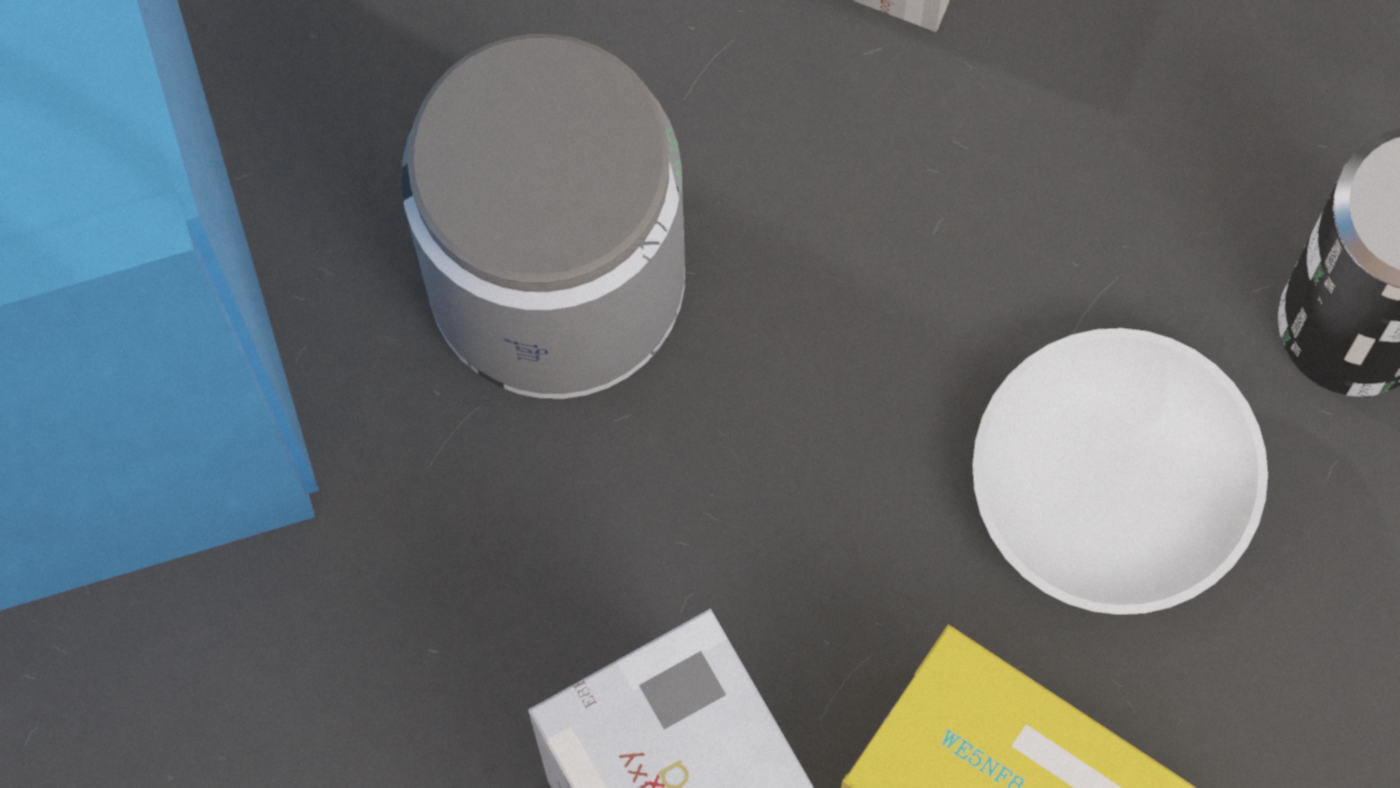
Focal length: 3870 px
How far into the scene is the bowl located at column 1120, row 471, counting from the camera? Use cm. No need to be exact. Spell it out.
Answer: One hundred thirty centimetres.
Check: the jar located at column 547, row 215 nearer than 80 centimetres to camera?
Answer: No.
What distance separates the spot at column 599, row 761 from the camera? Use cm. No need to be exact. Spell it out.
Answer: One hundred fourteen centimetres.
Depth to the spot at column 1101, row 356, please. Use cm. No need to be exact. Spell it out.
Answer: One hundred thirty centimetres.
